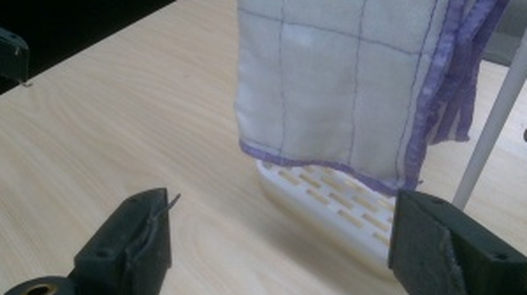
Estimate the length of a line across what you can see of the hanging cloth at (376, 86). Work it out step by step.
True span ≈ 12.8 cm
Edges: (238, 86), (475, 86)
Span in pixels = 475 - 238 = 237 px
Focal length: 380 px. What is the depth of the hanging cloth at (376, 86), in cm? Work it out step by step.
Distance = focal length × true span / span in pixels = 380 × 12.8 / 237 = 20.5 cm
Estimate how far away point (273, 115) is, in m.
0.23
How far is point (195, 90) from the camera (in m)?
0.44
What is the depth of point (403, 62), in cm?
16.1
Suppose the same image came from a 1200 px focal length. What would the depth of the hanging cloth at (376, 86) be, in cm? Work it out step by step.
Distance = focal length × true span / span in pixels = 1200 × 12.8 / 237 = 64.8 cm
